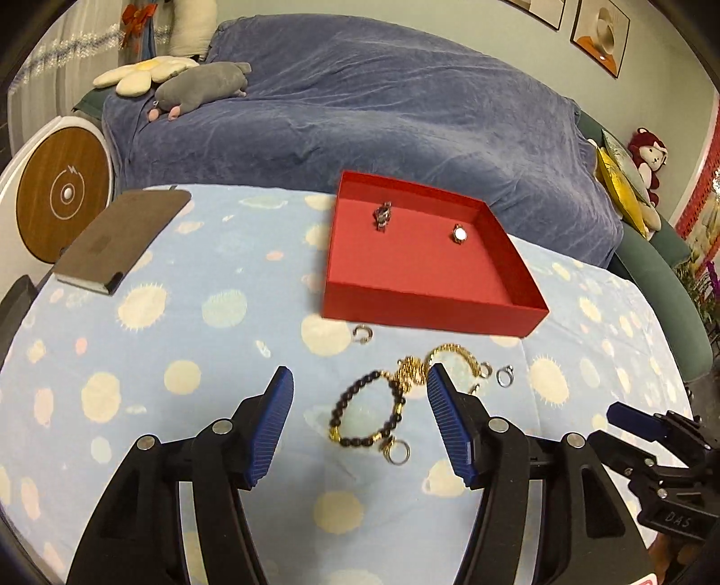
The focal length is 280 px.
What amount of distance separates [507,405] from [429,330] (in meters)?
0.111

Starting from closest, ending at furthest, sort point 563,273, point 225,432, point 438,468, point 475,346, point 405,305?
point 225,432 → point 438,468 → point 405,305 → point 475,346 → point 563,273

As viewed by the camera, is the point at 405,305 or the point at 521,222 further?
the point at 521,222

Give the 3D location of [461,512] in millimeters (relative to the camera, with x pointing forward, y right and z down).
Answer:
(159, 77, 161)

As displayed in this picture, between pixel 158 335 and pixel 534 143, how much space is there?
1483 millimetres

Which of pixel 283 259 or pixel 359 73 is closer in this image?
pixel 283 259

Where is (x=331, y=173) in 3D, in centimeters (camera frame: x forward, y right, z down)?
(76.5, -8.8, -38.6)

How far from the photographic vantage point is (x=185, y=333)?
21.8cm

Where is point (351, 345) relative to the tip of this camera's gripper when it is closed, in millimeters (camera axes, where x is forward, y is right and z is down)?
(116, -9, 4)

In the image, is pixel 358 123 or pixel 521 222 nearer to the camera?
pixel 358 123

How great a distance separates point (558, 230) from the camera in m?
0.847

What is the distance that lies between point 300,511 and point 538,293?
31.5 cm

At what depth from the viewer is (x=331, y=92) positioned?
0.904 m

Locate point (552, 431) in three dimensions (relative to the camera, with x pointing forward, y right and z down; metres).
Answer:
(0.214, 0.196, 0.132)

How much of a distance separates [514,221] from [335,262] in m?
0.803

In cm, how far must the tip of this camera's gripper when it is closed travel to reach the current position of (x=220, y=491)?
8.9

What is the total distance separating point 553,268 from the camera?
419 millimetres

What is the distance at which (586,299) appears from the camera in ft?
1.258

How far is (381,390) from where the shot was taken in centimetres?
22.3

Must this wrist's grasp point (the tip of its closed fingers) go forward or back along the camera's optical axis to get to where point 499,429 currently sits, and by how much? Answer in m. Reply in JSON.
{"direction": "back", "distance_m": 0.059}

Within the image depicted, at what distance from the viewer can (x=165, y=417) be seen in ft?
0.542

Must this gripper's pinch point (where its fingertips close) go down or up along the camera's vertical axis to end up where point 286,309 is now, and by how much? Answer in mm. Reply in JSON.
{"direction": "up", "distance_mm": 28}

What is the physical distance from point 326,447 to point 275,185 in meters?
0.798

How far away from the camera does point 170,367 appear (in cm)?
19.3

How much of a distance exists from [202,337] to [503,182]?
3.064 feet

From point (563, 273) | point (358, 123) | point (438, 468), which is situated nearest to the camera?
point (438, 468)

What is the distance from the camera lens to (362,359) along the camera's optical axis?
24.0cm
